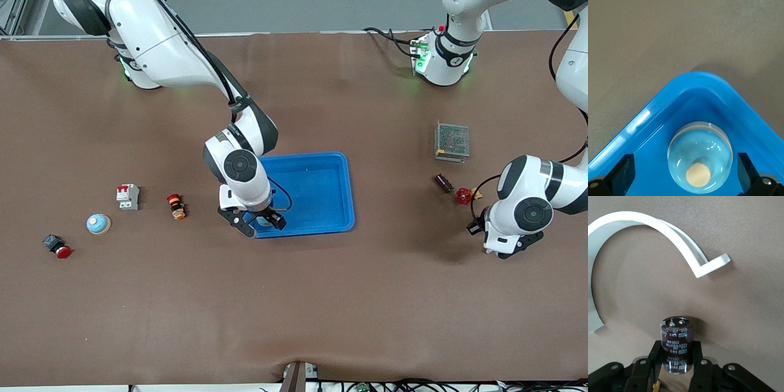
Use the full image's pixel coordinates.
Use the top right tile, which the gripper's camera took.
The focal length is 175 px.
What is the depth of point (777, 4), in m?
0.161
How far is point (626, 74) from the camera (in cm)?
17.7
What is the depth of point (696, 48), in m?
0.170
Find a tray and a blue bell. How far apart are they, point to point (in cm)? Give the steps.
Tray: pixel (649, 114), depth ≈ 14.6 cm
Blue bell: pixel (700, 157), depth ≈ 14.5 cm
Offset in the image plane ≈ 5.6 cm
Depth offset = 14.6 - 14.5 = 0.1 cm
Distance = sqrt(offset in the image plane^2 + depth offset^2) = sqrt(5.6^2 + 0.1^2) = 5.6 cm
